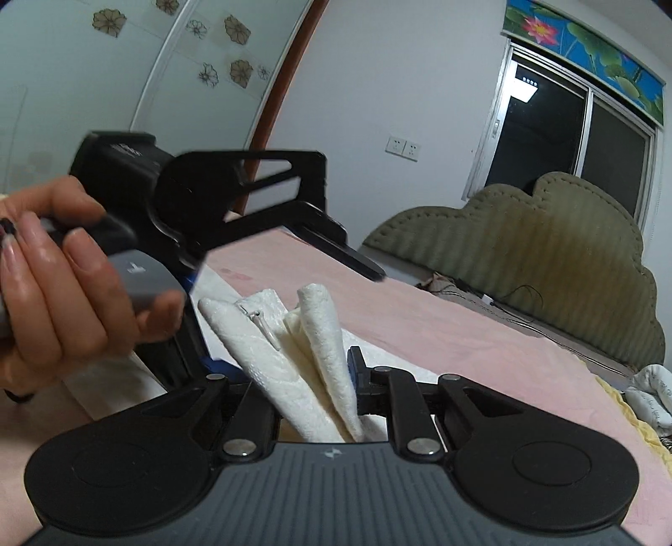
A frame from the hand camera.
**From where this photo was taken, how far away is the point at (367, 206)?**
Somewhere near 1.58 m.

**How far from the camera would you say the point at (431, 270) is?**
1.51 m.

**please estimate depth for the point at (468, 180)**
1.43 m or so.

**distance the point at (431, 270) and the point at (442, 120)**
Estimated: 0.79 m.

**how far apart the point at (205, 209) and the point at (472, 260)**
Best guess: 1.48 m.

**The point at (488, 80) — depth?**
Roughly 1.30 m from the viewpoint.

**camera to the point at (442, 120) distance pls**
Roughly 1.42 m from the viewpoint.

